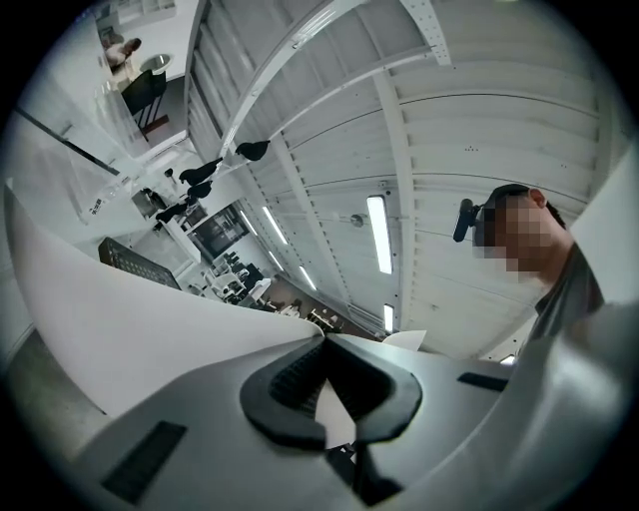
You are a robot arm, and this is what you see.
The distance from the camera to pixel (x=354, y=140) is 1.37 m.
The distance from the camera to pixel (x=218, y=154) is 0.67 m.
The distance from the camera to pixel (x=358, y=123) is 1.21 m.
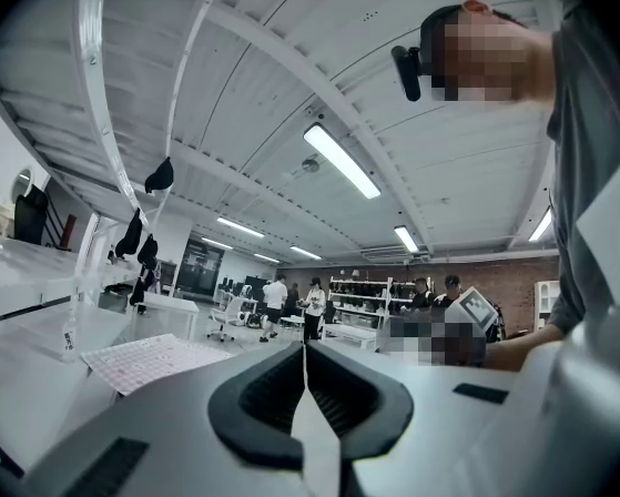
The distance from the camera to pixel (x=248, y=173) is 2.50 m.
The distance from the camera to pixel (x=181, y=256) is 4.02 m.
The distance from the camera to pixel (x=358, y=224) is 3.49 m.
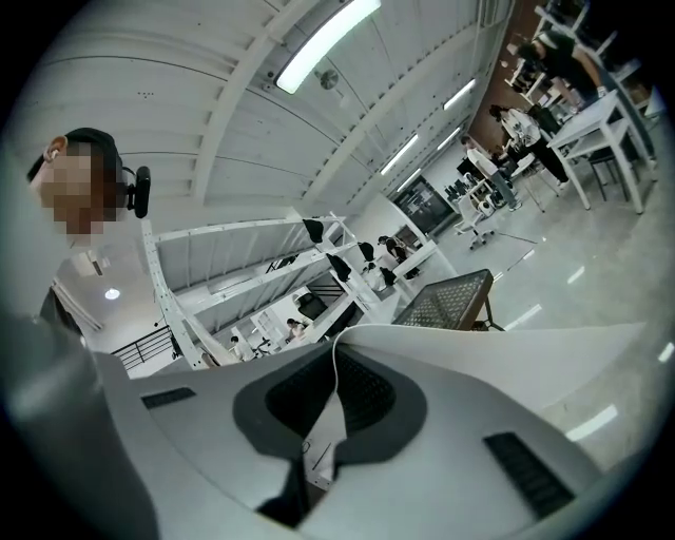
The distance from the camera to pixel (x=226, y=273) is 1.12 m.
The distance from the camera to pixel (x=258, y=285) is 0.76 m.
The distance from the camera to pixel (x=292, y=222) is 1.25 m.
